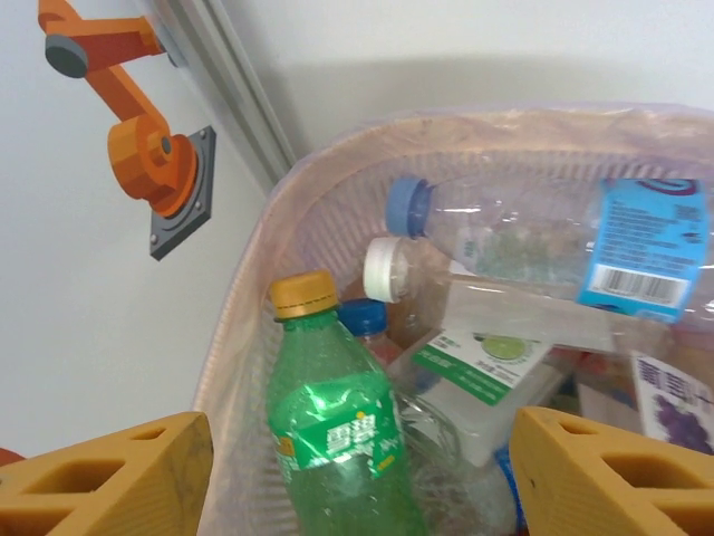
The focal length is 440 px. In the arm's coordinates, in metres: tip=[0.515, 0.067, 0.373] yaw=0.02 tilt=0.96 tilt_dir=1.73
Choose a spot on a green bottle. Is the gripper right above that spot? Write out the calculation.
Green bottle: at (335, 430)
Where the gripper would land: (420, 477)
Error right in the picture ≈ -0.031 m
Error up in the picture ≈ 0.016 m
Picture right, in the arm's axes = (cos(yaw), sin(yaw)) = (cos(0.02), sin(0.02)) = (1.000, 0.020)
Picture up, in the arm's axes = (-sin(yaw), cos(yaw)) = (-0.020, 1.000)
Move = error right × picture right + error up × picture up = -0.031 × (1.000, 0.020) + 0.016 × (-0.020, 1.000) = (-0.031, 0.015) m
Target = tip + move = (0.515, 0.067) + (-0.031, 0.015) = (0.484, 0.082) m
Distance to move = √((-0.031)² + 0.015²) = 0.034 m
Lined up (within 0.02 m)? 0.034 ≥ 0.02, so no
